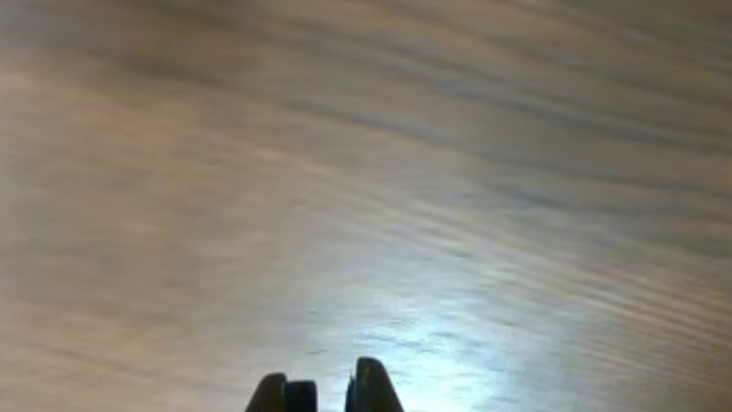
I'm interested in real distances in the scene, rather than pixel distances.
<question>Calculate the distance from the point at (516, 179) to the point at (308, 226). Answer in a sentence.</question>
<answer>Measured in 3D, the distance from the point at (516, 179) to the point at (308, 226) is 1.6 inches.</answer>
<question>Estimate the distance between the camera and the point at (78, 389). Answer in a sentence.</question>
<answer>Relative to the camera, the point at (78, 389) sits at a depth of 5.6 inches.</answer>
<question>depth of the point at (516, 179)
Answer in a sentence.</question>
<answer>Along the camera's viewing axis, the point at (516, 179) is 5.5 inches out.</answer>
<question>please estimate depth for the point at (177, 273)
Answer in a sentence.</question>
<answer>The distance from the camera to the point at (177, 273) is 5.3 inches.</answer>
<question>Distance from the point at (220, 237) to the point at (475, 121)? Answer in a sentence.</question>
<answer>The straight-line distance between the point at (475, 121) and the point at (220, 237) is 2.1 inches.</answer>
